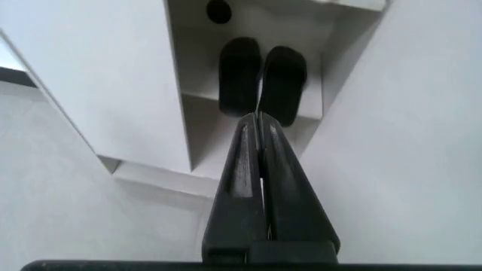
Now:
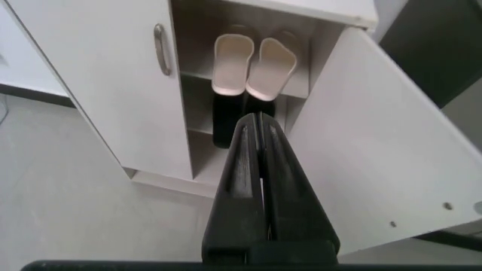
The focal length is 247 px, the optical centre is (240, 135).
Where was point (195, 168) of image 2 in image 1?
[194, 157]
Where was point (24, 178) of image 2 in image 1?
out of view
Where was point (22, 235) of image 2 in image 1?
out of view
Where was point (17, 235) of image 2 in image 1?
out of view
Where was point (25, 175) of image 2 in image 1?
out of view
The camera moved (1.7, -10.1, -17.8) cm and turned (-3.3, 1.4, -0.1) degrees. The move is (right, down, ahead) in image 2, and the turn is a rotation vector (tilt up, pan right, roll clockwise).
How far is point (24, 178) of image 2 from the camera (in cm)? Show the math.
Match in image 1: out of view, so can't triangulate
Estimated depth ≈ 89.2 cm
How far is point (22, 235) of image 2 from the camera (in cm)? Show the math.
Match in image 1: out of view, so can't triangulate
Estimated depth ≈ 77.7 cm
